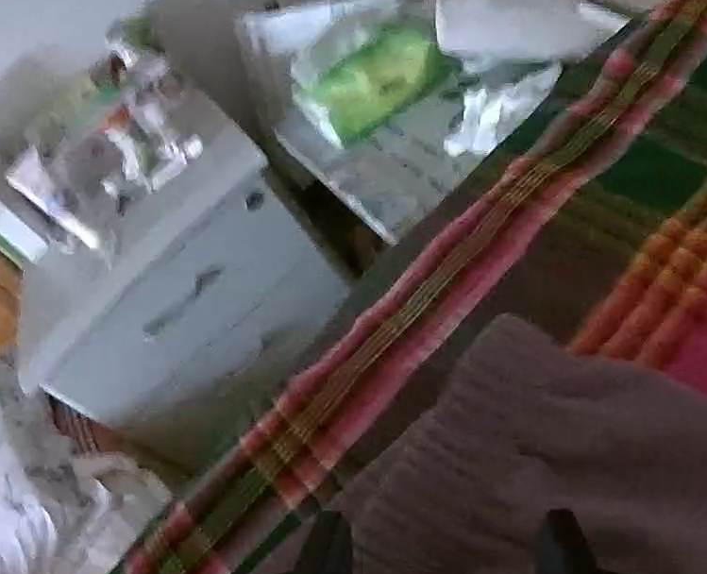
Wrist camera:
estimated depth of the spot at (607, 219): 18.7 centimetres
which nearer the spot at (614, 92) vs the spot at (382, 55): the spot at (614, 92)
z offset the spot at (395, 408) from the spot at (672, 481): 6.6 centimetres
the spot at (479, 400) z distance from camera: 15.3 centimetres
